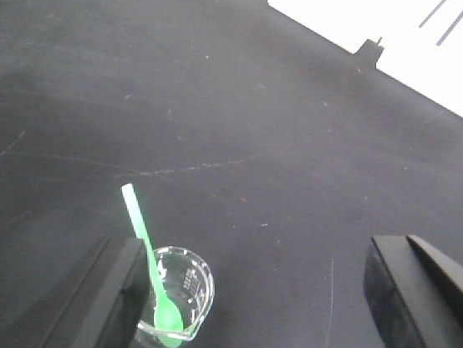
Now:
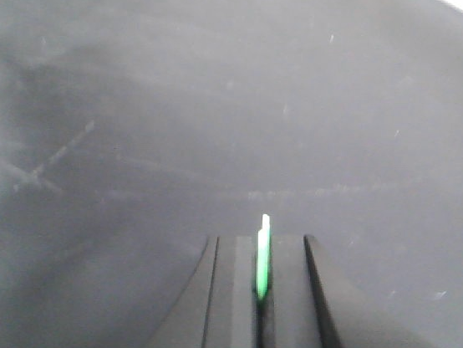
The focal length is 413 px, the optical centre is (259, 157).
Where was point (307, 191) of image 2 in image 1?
[182, 169]
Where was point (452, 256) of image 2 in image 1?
[276, 203]
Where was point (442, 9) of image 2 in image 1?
[293, 29]
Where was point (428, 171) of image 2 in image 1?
[268, 150]
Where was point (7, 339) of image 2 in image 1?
out of view
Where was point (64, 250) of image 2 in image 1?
[12, 218]
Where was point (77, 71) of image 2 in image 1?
[8, 94]
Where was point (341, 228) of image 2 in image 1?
[204, 191]
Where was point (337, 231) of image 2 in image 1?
[201, 193]
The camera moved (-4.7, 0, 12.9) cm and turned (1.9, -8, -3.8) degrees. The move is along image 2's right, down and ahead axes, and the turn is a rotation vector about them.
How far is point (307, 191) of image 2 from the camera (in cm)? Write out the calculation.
In image 1: (182, 169)
Lens distortion: small
With the camera's turn undone = (182, 169) rotated by (-1.9, 8, 3.8) degrees = (239, 179)
Parallax in x = 239 − 307 = -68 px
Pixels from centre = 239 − 259 = -20 px
Depth = (focal length × move right − pixels from centre × move ahead) ÷ parallax = (413 × (-4.7) − (-20) × 12.9) ÷ (-68) = (-1941.1 − (-258)) ÷ (-68) = -1683.1 ÷ (-68) = 24.8 cm
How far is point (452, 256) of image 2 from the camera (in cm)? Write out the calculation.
In image 1: (276, 203)
Lens distortion: small
With the camera's turn undone = (276, 203) rotated by (-1.9, 8, 3.8) degrees = (331, 221)
Parallax in x = 331 − 452 = -121 px
Pixels from centre = 331 − 259 = 72 px
Depth = (focal length × move right − pixels from centre × move ahead) ÷ parallax = (413 × (-4.7) − 72 × 12.9) ÷ (-121) = (-1941.1 − 928.8) ÷ (-121) = -2869.9 ÷ (-121) = 23.7 cm
